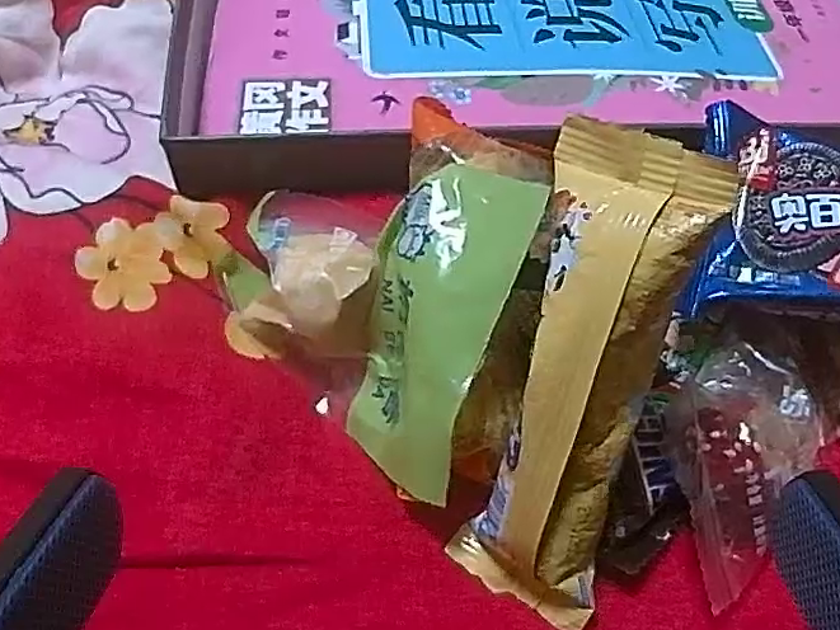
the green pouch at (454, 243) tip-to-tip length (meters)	0.08
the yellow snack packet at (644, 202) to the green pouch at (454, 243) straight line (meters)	0.05
